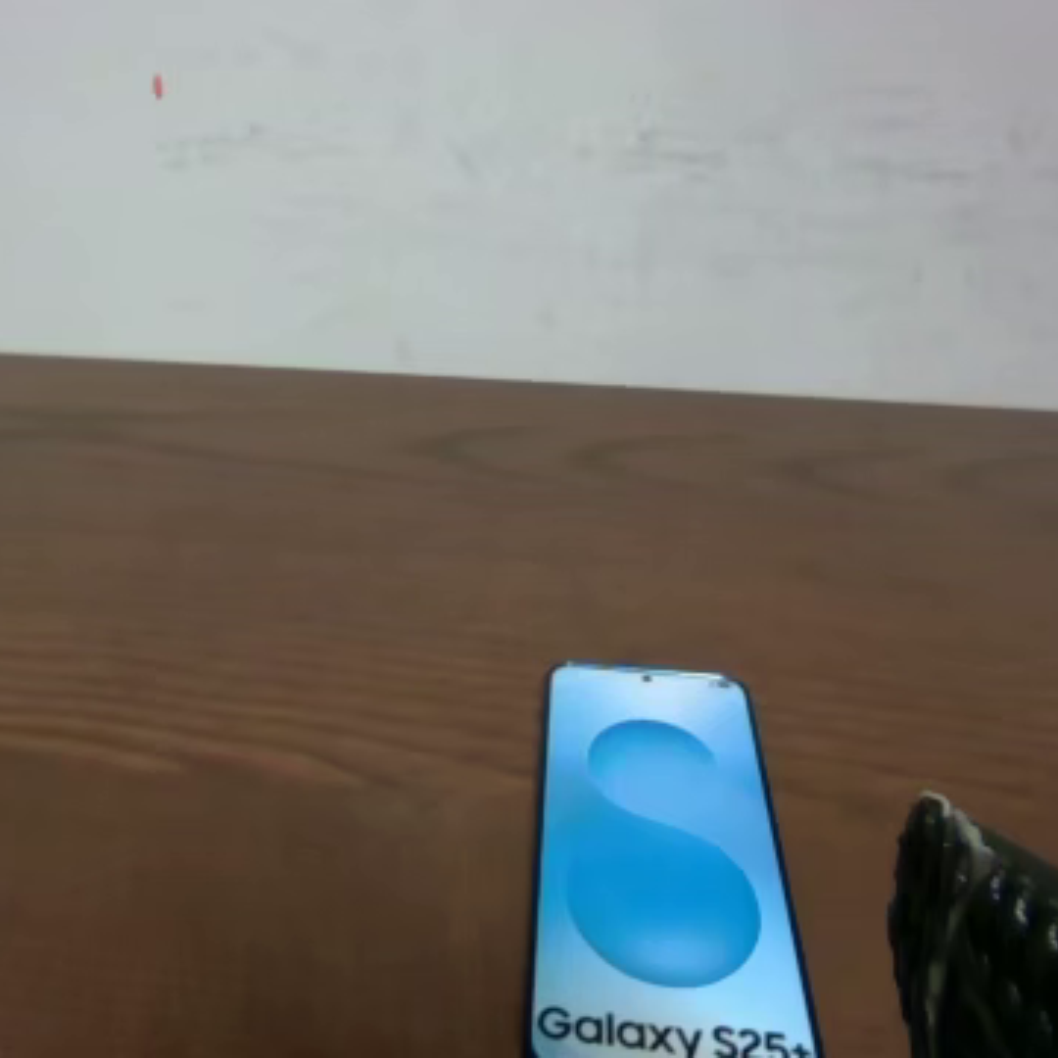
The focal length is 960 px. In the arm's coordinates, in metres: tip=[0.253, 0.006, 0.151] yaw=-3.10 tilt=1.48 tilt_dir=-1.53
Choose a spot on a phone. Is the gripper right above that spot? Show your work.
Phone: pixel (668, 974)
Where the gripper would land: below the picture
Offset right in the picture ≈ 0.066 m
Offset up in the picture ≈ 0.093 m
Picture right, in the arm's axes = (cos(yaw), sin(yaw)) = (cos(-3.10), sin(-3.10)) = (-0.999, -0.042)
Picture up, in the arm's axes = (-sin(yaw), cos(yaw)) = (0.042, -0.999)
Move = offset right × picture right + offset up × picture up = 0.066 × (-0.999, -0.042) + 0.093 × (0.042, -0.999) = (-0.062, -0.096) m
Goal = tip + move = (0.253, 0.006) + (-0.062, -0.096) = (0.191, -0.090) m
Length of the move = √((-0.062)² + (-0.096)²) = 0.114 m
Lined up (within 0.02 m)? 0.114 ≥ 0.02, so no
